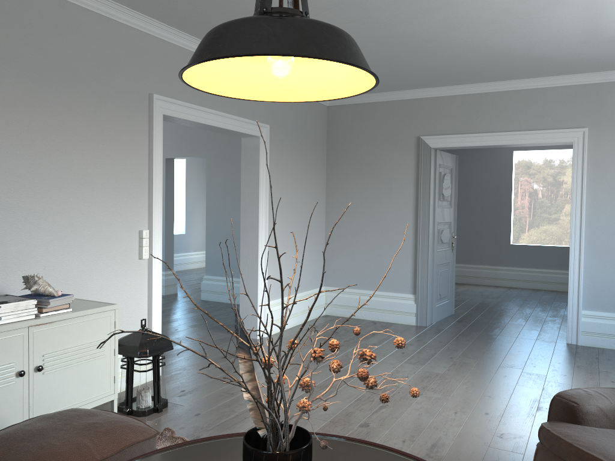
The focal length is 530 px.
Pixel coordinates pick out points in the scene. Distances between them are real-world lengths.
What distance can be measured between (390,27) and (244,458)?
3.53 meters

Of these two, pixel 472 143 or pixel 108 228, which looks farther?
pixel 472 143

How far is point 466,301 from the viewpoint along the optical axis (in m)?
7.98

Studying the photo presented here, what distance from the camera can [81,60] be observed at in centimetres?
351

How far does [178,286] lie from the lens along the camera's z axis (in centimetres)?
897

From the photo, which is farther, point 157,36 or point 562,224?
point 562,224

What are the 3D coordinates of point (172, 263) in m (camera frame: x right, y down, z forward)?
(-2.09, 0.56, 8.24)

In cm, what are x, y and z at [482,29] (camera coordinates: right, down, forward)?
(134, -151, 407)

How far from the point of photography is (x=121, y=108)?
12.6ft

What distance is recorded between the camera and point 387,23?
3970mm

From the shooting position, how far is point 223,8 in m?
3.73

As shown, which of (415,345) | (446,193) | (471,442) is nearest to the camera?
(471,442)

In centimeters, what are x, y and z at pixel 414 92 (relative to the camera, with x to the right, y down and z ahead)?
(124, -156, 616)

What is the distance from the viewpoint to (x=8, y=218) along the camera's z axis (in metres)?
3.11

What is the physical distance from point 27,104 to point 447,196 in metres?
4.81

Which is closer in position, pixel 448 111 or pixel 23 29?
pixel 23 29

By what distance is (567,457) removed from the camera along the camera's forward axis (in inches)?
81.8

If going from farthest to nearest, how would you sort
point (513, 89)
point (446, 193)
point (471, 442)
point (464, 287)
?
point (464, 287)
point (446, 193)
point (513, 89)
point (471, 442)

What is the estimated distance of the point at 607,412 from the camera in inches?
89.6

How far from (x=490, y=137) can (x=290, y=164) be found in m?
2.21

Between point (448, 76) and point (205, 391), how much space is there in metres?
3.90

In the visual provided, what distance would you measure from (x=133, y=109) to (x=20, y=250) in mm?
1317

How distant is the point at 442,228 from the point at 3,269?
4863 millimetres
